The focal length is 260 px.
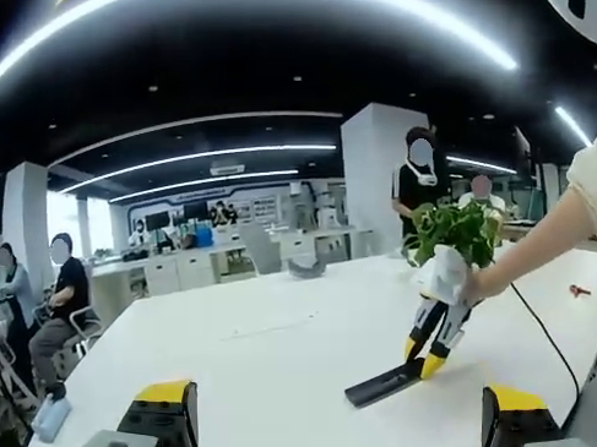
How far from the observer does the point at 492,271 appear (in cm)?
29.2

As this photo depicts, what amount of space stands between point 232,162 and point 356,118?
8.201ft

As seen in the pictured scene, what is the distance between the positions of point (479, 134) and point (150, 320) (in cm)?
487.8

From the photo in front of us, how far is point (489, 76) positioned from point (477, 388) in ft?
11.07

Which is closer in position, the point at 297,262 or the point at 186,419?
the point at 186,419

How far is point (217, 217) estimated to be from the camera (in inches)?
181.88

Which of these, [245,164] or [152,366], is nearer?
[152,366]

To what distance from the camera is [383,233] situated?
10.275 ft

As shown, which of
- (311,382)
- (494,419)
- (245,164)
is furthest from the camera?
(245,164)

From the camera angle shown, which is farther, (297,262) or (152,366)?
(297,262)

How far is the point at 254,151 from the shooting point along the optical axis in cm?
480.2

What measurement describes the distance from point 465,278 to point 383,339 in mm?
253

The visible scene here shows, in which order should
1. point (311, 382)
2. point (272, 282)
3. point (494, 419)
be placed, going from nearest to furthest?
point (494, 419) < point (311, 382) < point (272, 282)

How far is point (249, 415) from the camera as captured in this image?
298 millimetres

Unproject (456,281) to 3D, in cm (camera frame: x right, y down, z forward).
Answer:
(20.6, 7.2, 28.7)

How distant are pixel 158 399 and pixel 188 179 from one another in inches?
211.98

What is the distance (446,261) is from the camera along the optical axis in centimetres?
29.0

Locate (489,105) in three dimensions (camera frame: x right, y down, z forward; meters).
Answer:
(2.595, -1.831, 2.677)

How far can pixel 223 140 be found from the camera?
14.523 ft

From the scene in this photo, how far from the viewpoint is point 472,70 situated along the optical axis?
210.3 cm

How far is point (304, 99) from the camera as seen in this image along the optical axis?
3.33 meters

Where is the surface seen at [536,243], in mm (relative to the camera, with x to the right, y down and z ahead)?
(316, 14, 238)

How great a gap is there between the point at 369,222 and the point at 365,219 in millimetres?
81
